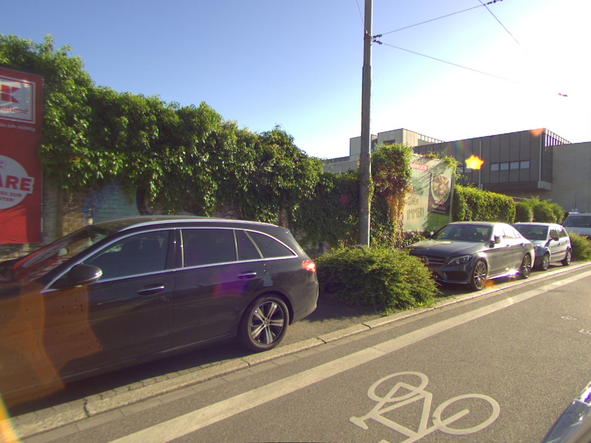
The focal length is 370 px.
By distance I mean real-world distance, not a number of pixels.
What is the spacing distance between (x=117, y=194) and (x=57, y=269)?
3907 millimetres

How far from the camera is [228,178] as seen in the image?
7.94 meters

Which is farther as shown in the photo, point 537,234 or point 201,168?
point 537,234

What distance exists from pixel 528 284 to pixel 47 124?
1020 cm

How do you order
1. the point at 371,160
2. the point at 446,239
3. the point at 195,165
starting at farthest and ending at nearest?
the point at 371,160 → the point at 446,239 → the point at 195,165

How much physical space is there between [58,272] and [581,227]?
20.7 metres

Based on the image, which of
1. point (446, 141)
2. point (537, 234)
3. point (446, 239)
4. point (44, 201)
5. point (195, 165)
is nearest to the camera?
point (44, 201)

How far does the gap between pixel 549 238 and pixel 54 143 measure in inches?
526

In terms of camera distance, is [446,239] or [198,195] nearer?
[198,195]

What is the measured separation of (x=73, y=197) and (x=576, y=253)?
17.7 meters

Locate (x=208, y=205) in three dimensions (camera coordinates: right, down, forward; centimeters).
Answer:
(-182, -33, 768)

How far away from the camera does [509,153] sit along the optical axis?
52.6m

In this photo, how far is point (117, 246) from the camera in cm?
326

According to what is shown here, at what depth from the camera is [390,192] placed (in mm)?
11724

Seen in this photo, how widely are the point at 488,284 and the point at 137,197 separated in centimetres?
771

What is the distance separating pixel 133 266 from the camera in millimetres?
4521

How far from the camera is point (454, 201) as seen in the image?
1500cm

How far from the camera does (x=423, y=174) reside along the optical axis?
43.8ft

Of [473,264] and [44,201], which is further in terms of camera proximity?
[473,264]

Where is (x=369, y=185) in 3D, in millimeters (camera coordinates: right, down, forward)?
(2120, -981, 10521)

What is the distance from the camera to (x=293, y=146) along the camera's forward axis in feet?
30.6

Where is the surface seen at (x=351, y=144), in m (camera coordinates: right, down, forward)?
(11.18, -15.03, 73.98)

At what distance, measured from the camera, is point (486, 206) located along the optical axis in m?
16.4
